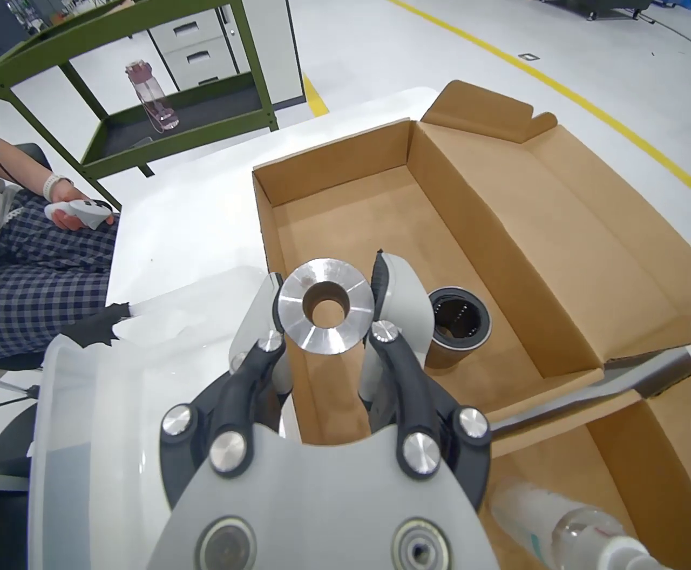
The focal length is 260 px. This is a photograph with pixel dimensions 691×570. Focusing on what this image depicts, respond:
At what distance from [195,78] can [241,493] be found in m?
1.96

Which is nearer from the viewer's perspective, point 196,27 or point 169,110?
point 169,110

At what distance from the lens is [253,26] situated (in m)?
1.30

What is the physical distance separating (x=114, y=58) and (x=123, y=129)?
10.442ft

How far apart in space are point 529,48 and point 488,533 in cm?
282.3

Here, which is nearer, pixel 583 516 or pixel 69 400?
pixel 583 516

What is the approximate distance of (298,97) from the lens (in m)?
1.65

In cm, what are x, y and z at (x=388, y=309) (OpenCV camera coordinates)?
(2.0, 1.3, 10.0)

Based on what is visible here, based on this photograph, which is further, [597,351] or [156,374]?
[156,374]

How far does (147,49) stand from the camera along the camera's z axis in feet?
8.73

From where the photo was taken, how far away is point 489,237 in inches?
9.48

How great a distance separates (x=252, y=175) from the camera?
312 mm

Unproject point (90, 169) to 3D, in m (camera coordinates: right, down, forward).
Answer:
(-0.769, -0.337, 0.766)

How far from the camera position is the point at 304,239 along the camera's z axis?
1.085 ft

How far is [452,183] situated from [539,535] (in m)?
0.29

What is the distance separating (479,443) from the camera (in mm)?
64

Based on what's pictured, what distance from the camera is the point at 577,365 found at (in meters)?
0.18
